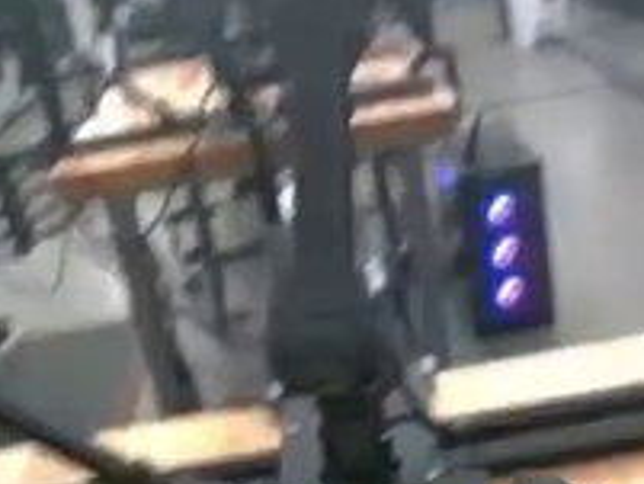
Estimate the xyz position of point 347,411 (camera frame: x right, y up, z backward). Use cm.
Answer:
(2.1, -13.1, -78.6)

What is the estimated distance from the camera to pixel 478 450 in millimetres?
796

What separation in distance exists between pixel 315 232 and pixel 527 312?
7.413 ft

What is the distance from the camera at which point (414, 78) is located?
7.175ft

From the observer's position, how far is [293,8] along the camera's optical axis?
743 mm

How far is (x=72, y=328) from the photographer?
3.382 meters

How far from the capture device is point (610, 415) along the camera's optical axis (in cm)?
81.6

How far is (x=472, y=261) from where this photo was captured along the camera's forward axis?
287.2 centimetres

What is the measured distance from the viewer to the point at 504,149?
9.692 feet

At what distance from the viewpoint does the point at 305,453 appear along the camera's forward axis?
81.4cm

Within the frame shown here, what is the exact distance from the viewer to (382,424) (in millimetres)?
793

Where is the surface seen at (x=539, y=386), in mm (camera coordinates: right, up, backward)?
(195, -128, -897)

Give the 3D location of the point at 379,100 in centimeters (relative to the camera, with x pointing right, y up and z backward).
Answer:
(11.9, 27.3, -206.7)
